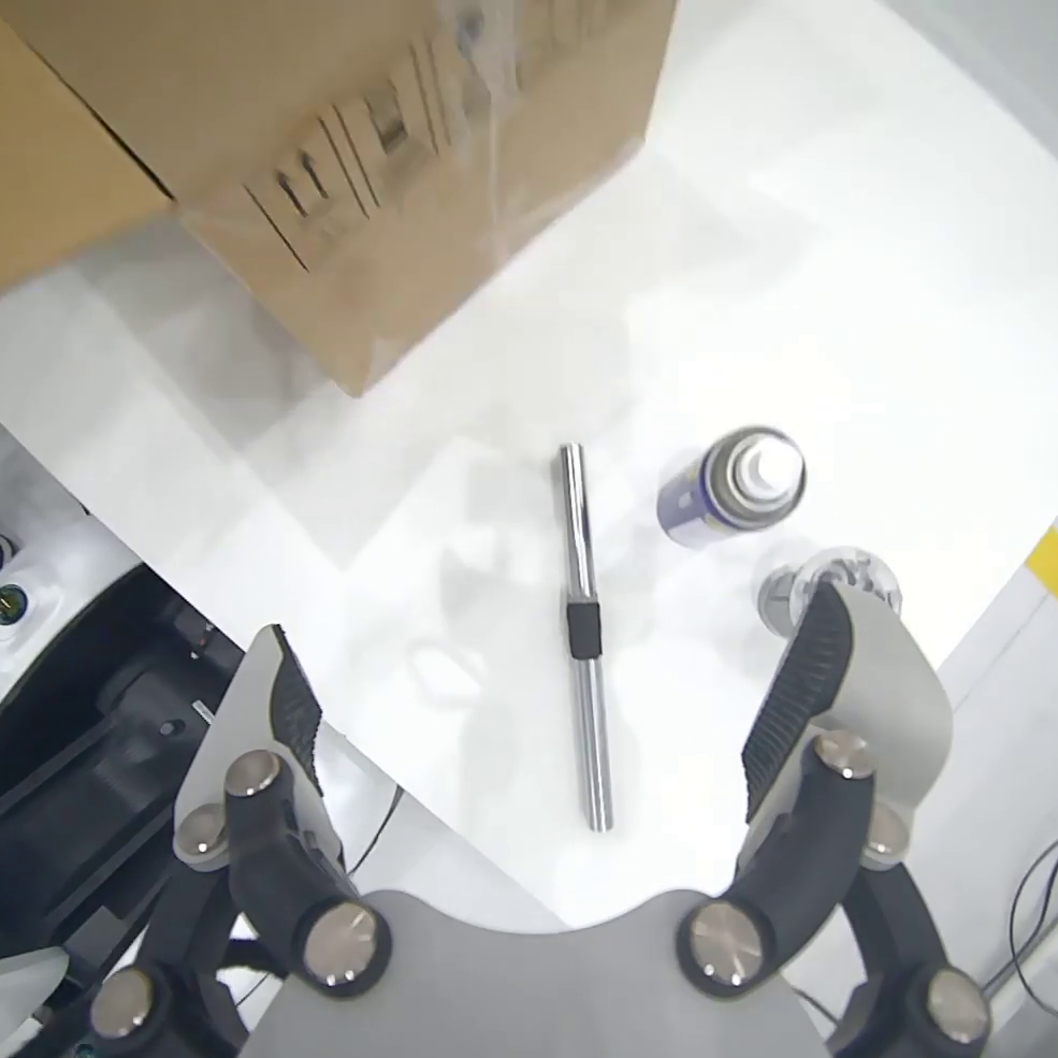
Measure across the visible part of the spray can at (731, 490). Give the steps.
True size ≈ 4.1 cm
Endpoints: (710, 447), (752, 531)
Apparent size = √((752 - 710)² + (531 - 447)²) = 94 px
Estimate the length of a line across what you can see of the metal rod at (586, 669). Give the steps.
True size ≈ 22.5 cm
Endpoints: (572, 443), (597, 830)
Apparent size = √((597 - 572)² + (830 - 443)²) = 388 px
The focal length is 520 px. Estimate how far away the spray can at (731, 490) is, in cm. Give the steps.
Depth = focal length · true size / apparent size = 520 · 4.1 / 94 = 22.7 cm
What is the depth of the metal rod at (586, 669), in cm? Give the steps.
Depth = focal length · true size / apparent size = 520 · 22.5 / 388 = 30.2 cm
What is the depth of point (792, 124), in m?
0.316
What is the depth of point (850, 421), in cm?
31.3
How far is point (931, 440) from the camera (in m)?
0.313
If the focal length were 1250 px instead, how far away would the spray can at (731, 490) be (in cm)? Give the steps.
Depth = focal length · true size / apparent size = 1250 · 4.1 / 94 = 54.5 cm
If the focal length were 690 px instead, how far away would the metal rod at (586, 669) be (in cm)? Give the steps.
Depth = focal length · true size / apparent size = 690 · 22.5 / 388 = 40.0 cm
